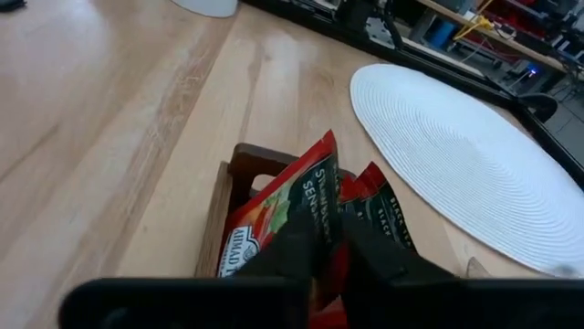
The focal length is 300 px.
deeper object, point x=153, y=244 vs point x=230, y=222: point x=153, y=244
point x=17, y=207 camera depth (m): 0.147
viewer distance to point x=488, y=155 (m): 0.388
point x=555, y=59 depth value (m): 2.106
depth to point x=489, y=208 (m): 0.301
